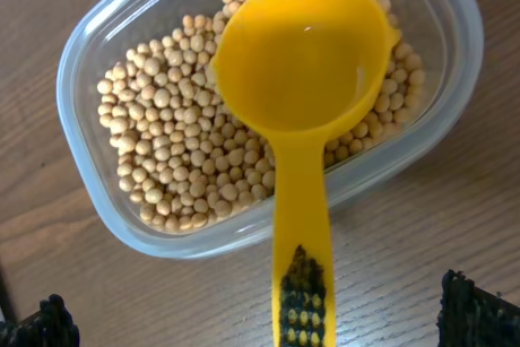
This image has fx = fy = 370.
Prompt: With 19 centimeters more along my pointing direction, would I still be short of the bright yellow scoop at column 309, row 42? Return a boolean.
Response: false

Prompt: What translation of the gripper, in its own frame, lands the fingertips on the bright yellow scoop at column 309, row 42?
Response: right: 2.5 centimeters, then up: 6.6 centimeters, then forward: 9.1 centimeters

